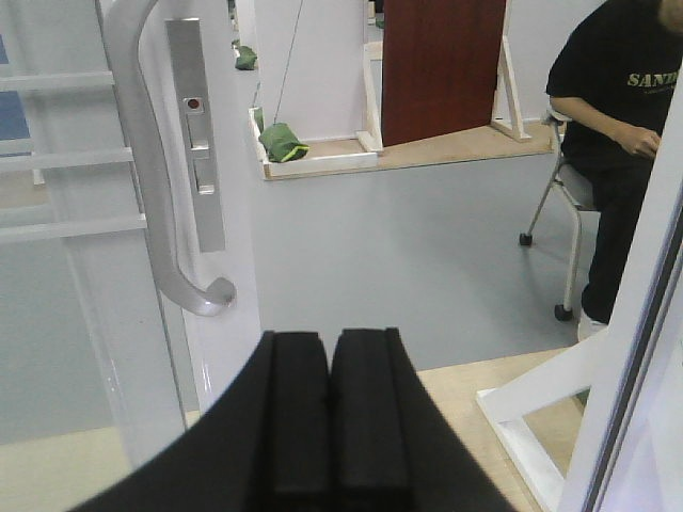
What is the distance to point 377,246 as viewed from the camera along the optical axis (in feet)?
7.032

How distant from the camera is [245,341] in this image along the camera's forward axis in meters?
0.588

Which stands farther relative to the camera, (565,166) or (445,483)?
(565,166)

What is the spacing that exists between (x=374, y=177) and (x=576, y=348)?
1898 mm

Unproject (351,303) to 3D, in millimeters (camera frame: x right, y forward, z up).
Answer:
(76, 1813, -239)

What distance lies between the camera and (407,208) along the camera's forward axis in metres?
2.442

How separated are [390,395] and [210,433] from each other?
0.100 ft

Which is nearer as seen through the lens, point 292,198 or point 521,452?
point 521,452

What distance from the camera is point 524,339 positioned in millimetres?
1631

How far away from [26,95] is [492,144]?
9.641ft

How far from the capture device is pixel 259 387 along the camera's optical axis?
9.2 cm

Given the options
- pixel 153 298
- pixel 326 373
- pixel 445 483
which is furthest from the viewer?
pixel 153 298

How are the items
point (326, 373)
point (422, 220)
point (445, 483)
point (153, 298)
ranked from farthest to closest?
point (422, 220)
point (153, 298)
point (326, 373)
point (445, 483)

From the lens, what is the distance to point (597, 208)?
5.102ft

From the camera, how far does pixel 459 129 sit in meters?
3.298

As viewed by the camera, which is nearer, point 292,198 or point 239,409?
point 239,409

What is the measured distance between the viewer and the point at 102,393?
583 millimetres

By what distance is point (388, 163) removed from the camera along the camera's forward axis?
2912 mm

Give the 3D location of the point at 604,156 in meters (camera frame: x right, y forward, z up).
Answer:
(0.795, 1.532, 0.227)

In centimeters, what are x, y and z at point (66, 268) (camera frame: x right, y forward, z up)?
(-25.6, 51.5, -3.3)

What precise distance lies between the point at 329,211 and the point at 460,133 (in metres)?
1.294

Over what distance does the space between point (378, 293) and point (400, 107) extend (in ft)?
5.120

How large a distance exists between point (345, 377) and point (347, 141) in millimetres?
3154
